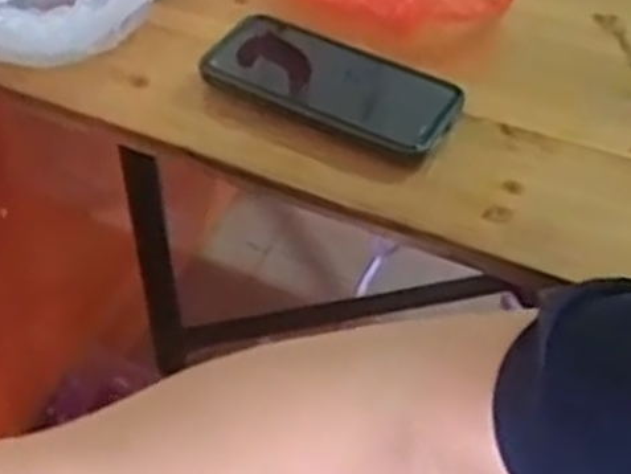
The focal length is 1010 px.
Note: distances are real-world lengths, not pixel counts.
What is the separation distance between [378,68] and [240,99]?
9.6cm

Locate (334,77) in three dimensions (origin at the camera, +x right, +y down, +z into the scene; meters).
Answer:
(0.012, -0.109, 0.683)

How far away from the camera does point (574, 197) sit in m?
0.604

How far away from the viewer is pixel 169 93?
66.2 cm

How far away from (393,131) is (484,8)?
0.331 feet

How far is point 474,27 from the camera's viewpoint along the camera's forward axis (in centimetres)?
68.0

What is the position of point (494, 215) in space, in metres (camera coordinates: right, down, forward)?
(0.103, -0.013, 0.598)

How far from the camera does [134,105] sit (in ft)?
2.150

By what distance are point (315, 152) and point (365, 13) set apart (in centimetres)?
12.7

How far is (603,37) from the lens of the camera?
2.294 ft

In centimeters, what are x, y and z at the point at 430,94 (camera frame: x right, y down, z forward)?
(7.4, -9.3, 66.0)

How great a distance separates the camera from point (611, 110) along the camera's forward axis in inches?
25.70

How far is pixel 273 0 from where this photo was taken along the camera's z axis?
71.5 centimetres

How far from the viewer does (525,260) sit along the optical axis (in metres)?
0.578

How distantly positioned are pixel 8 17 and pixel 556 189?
0.375 m

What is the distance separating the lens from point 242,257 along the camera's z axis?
1.482 meters
